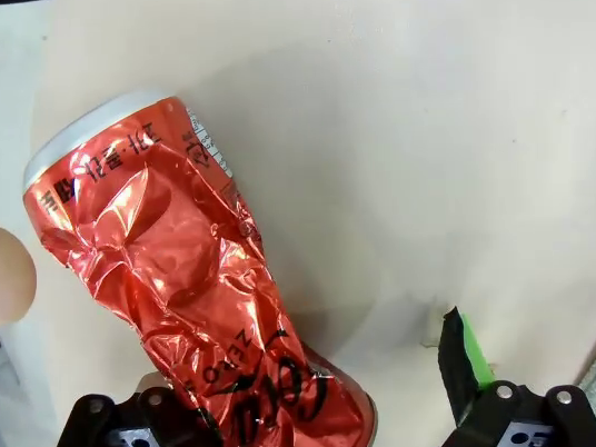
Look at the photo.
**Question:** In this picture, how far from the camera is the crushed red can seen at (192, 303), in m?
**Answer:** 0.096

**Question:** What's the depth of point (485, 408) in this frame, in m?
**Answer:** 0.088

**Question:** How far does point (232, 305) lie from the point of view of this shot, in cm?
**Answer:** 9.8

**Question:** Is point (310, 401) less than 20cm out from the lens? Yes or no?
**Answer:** yes

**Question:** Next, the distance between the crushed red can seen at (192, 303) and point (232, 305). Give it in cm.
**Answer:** 1.0

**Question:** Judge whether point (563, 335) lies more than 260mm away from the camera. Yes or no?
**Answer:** no

